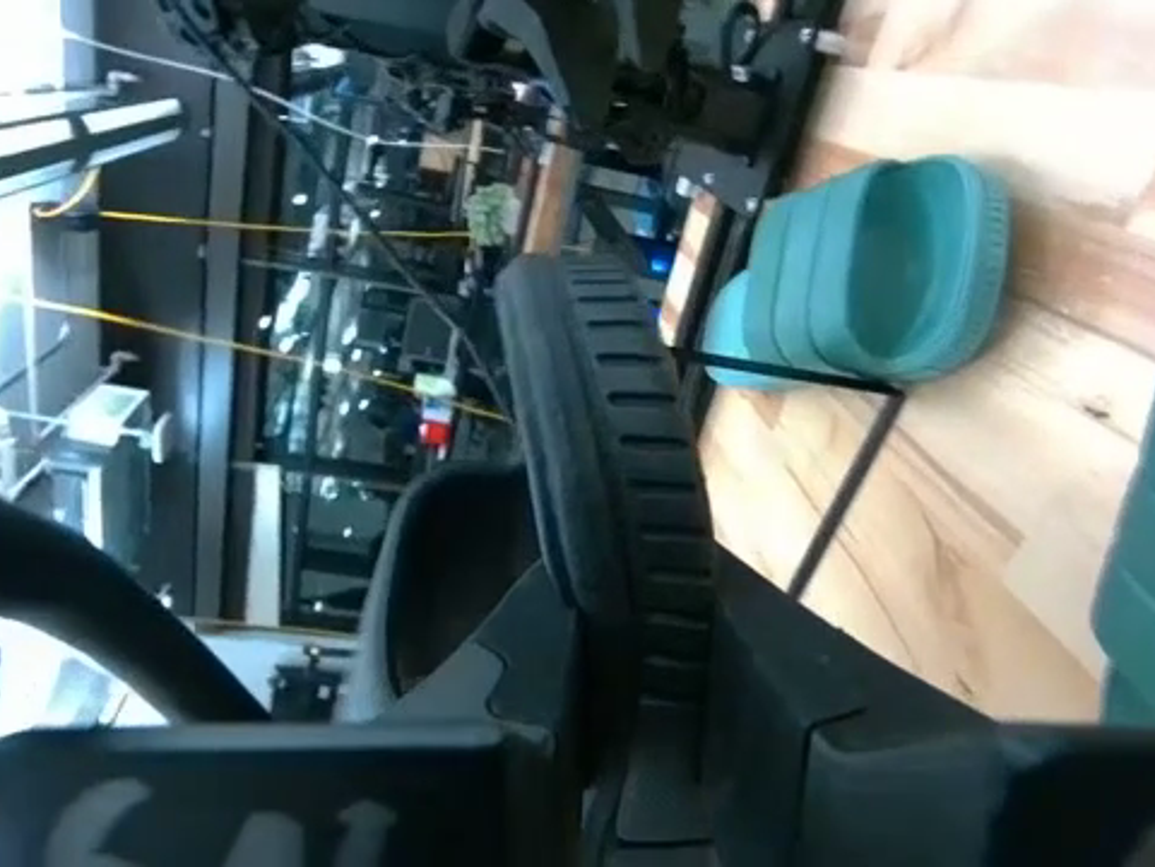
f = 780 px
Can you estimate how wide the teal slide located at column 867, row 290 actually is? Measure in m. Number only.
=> 0.096
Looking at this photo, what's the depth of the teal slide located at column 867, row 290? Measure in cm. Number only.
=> 34.9
